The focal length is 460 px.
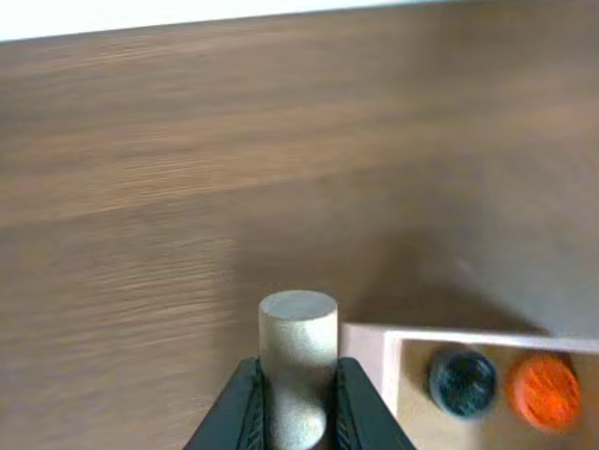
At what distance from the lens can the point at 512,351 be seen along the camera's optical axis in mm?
366

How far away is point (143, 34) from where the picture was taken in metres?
0.375

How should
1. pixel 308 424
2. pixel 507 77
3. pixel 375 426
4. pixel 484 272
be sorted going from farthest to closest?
1. pixel 507 77
2. pixel 484 272
3. pixel 308 424
4. pixel 375 426

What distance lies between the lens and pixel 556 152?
40.5 centimetres

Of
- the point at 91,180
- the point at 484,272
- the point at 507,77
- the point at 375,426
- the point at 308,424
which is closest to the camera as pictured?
the point at 375,426

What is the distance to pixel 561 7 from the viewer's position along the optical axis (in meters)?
0.433

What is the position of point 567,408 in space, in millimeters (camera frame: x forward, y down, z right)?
(340, 139, 203)

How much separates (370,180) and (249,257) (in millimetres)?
118

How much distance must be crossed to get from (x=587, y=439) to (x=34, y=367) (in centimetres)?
41.3

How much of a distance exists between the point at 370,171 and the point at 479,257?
0.116m

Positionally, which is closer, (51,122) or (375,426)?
(375,426)

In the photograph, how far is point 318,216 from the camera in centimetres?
36.8

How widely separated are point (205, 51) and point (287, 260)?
18.7 cm

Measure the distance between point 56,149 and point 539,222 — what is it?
1.322ft

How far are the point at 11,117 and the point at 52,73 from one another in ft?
0.151

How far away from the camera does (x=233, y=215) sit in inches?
14.17

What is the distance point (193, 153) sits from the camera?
364mm

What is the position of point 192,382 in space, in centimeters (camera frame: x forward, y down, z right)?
(33.6, 11.5, -7.9)

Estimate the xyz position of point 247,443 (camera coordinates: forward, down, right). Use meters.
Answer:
(0.069, 0.033, -0.008)

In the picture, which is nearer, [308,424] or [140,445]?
[308,424]

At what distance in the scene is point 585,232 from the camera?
0.396m

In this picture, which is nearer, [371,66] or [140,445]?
[140,445]

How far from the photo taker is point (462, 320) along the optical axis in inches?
14.51
